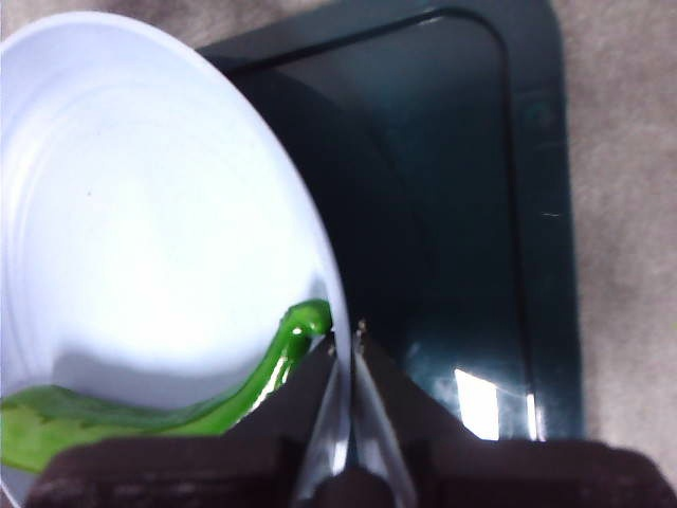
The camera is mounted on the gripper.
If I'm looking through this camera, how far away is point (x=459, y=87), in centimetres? roughly 13.0 centimetres
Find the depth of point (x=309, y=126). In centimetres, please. roughly 15.0 centimetres
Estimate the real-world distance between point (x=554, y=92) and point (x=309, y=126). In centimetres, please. roughly 7.1 centimetres
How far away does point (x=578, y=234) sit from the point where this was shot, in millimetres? roughly 125 millimetres
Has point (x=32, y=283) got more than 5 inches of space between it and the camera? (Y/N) Y
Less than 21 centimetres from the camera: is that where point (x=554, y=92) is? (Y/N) Y
